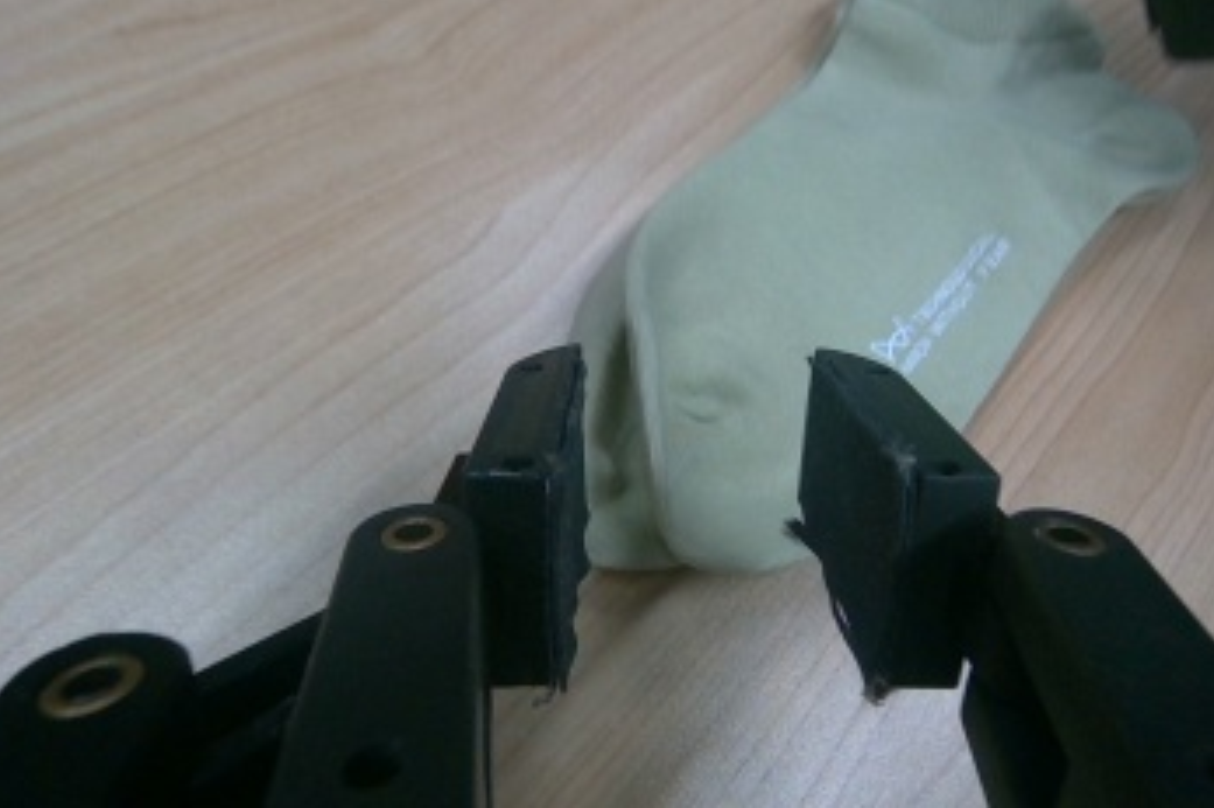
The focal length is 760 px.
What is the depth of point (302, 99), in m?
0.175
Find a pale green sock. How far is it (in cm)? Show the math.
Position in the image: (862, 232)
Edge pixels: (701, 163), (974, 409)
Apparent span = sqrt((974 - 701)^2 + (409 - 163)^2) = 367 px
Physical span: about 7.8 cm
Depth = focal length * physical span / apparent span = 760 * 7.8 / 367 = 16.2 cm
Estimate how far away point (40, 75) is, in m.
0.168
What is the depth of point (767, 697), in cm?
13.1
